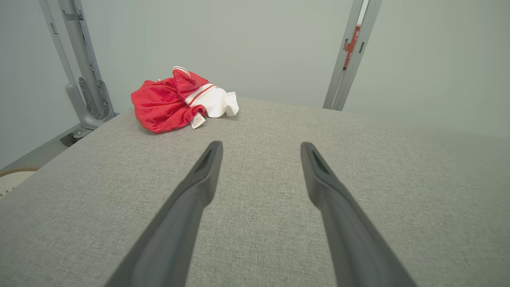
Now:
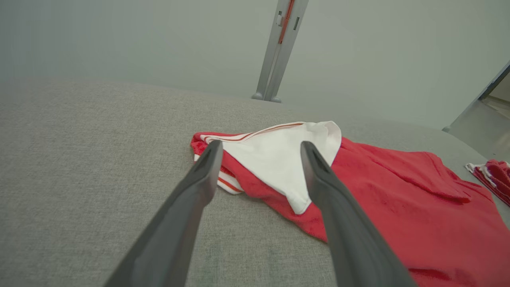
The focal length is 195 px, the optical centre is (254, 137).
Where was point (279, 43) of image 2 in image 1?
[344, 68]
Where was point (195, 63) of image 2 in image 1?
[271, 86]
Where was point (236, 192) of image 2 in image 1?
hidden
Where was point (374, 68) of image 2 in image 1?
[445, 85]
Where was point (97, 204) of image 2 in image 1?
[236, 154]
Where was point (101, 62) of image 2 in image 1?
hidden
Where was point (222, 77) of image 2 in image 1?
[292, 97]
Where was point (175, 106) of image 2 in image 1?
[269, 110]
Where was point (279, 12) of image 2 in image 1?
[346, 40]
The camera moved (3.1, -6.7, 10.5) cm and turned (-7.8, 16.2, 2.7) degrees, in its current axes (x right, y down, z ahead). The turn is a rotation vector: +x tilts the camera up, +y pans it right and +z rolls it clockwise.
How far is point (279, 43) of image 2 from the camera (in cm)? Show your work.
In image 1: (344, 68)
Lens distortion: small
Without the rotation = (344, 68) rotated by (7.8, -16.2, -2.7) degrees = (283, 41)
Disparity in x = 283 - 279 = 4 px, too small to triangulate
Depth ≈ 60.5 cm
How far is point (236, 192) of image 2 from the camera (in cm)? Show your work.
In image 1: hidden, so can't triangulate
Depth ≈ 19.7 cm
